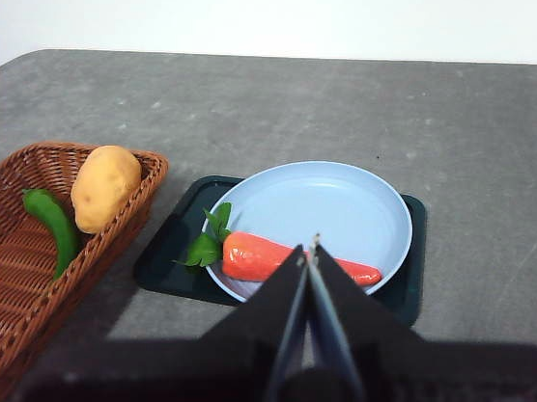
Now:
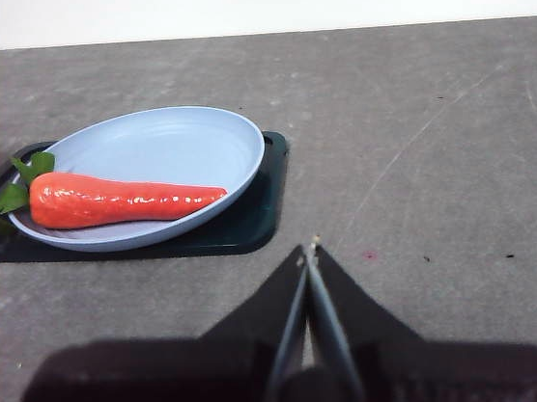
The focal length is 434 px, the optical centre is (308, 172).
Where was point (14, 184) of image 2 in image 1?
[204, 232]
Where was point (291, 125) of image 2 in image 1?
[428, 188]
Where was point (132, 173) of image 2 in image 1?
[290, 224]
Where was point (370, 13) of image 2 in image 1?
[510, 50]
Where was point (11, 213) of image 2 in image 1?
[208, 266]
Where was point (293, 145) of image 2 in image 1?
[430, 213]
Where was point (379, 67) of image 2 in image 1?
[517, 123]
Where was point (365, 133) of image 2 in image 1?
[503, 210]
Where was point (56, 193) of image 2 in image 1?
[243, 254]
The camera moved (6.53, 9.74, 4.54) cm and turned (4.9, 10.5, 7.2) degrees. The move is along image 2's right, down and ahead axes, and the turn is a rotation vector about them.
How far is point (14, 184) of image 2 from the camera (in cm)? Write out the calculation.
Same point in image 1: (204, 232)
Lens distortion: small
Without the rotation = (204, 232) rotated by (-4.9, -10.5, -7.2) degrees = (124, 294)
Parallax in x = 124 − 14 = 110 px
Pixels from centre = 124 − 308 = -184 px
Depth = (focal length × move right − pixels from centre × move ahead) / parallax = (434 × 6.53 − (-184) × 4.54) / 110 = (2834.02 − (-835.36)) / 110 = 3669.38 / 110 = 33.4 cm
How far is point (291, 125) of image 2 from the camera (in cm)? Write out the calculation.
Same point in image 1: (428, 188)
Lens distortion: small
Without the rotation = (428, 188) rotated by (-4.9, -10.5, -7.2) degrees = (350, 214)
Parallax in y = 214 − 125 = 89 px
Pixels from centre = 214 − 172 = 42 px
Depth = (focal length × move down − pixels from centre × move ahead) / parallax = (434 × 9.74 − 42 × 4.54) / 89 = (4227.16 − 190.68) / 89 = 4036.48 / 89 = 45.4 cm
